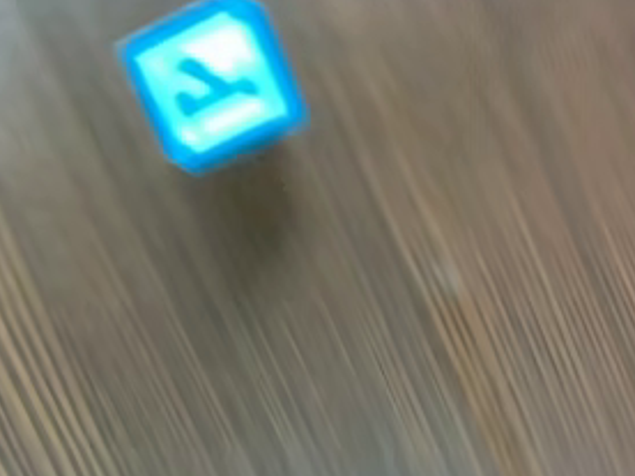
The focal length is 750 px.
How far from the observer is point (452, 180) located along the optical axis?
263 millimetres

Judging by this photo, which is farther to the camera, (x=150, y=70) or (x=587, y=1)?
(x=587, y=1)

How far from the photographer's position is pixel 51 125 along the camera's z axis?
247mm

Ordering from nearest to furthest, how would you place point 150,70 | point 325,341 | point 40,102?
point 150,70 → point 40,102 → point 325,341

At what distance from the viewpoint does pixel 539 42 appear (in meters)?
0.259

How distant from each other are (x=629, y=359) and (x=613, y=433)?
0.027 metres

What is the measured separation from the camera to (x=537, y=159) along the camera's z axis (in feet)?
0.869

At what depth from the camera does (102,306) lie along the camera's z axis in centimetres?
25.8

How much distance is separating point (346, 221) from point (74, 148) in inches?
3.79

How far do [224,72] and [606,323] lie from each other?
0.175 meters

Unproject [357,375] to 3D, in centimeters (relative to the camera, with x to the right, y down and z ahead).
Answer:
(1.3, 4.9, 27.1)

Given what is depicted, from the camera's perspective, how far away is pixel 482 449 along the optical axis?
27.9 centimetres

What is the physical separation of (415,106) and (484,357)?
0.293 feet

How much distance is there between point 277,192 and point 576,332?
112 millimetres

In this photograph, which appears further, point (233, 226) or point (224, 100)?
point (233, 226)

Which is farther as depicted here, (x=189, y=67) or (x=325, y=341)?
(x=325, y=341)

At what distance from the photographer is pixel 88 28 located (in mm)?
243

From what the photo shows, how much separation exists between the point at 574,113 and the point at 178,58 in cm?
15.2

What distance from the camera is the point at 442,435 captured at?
277mm

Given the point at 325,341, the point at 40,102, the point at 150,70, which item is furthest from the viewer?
the point at 325,341

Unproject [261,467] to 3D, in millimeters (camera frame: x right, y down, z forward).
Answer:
(-21, 84, 272)

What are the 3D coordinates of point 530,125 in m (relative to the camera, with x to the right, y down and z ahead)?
(0.066, -0.036, 0.263)

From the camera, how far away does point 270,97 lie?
16.3cm
